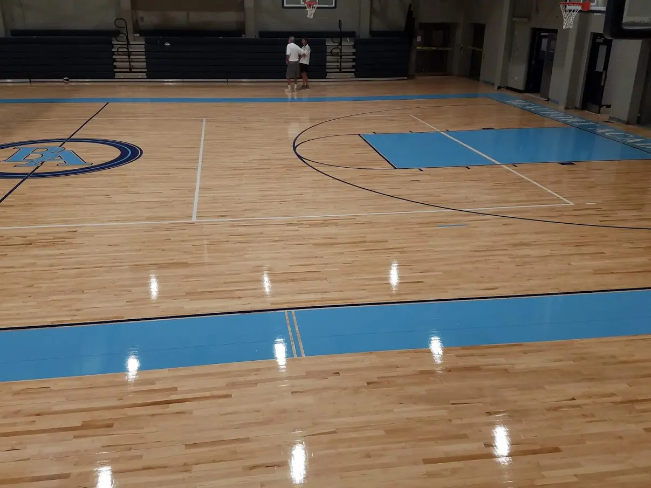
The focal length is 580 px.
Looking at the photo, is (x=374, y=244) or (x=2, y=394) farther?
(x=374, y=244)

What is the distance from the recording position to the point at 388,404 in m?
3.89

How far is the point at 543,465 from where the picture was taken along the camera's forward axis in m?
3.36

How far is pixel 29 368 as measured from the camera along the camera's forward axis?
422 centimetres

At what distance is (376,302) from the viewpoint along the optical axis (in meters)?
5.23

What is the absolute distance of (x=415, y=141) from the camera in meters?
11.4

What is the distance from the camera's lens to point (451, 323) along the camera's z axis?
4.90m

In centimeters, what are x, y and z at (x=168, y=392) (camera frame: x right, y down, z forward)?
(-108, 102, 398)

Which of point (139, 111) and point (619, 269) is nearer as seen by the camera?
point (619, 269)

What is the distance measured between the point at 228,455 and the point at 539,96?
52.0ft

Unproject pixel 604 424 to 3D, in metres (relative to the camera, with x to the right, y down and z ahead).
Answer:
(1.78, 1.15, 3.69)

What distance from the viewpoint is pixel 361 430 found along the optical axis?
143 inches

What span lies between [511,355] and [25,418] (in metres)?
3.44

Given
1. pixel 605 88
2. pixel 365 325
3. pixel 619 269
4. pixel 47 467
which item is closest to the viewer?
pixel 47 467

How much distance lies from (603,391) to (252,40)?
56.0 ft

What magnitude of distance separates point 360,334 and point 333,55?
1629cm

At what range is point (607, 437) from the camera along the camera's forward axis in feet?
11.7

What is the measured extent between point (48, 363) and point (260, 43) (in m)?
16.3

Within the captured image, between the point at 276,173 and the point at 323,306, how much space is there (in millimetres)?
4375

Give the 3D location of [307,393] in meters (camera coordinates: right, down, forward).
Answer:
(-0.13, 1.03, 4.00)

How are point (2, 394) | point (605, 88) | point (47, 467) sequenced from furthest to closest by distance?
point (605, 88) → point (2, 394) → point (47, 467)

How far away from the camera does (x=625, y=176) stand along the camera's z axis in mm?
9109

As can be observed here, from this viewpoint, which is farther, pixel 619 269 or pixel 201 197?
pixel 201 197
